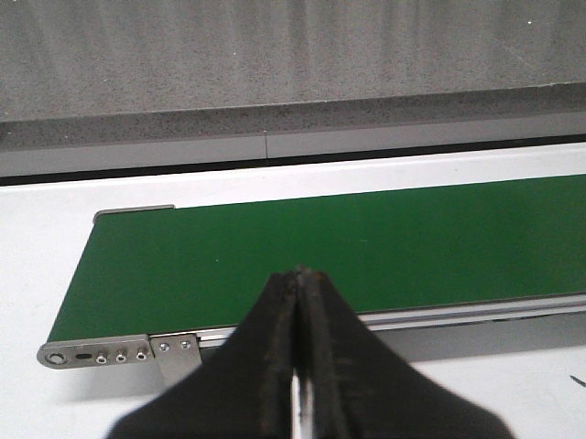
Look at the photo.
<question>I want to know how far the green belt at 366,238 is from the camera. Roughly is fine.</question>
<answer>41 cm</answer>
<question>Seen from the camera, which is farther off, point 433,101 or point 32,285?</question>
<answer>point 433,101</answer>
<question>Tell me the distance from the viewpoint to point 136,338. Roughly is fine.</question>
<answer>33 cm</answer>
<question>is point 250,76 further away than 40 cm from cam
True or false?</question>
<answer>true</answer>
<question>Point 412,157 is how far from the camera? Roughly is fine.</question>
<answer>67 cm</answer>
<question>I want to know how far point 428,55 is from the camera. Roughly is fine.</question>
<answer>59 cm</answer>
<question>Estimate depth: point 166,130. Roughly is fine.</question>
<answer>60 cm</answer>
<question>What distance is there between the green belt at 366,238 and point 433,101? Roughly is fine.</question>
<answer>30 cm</answer>
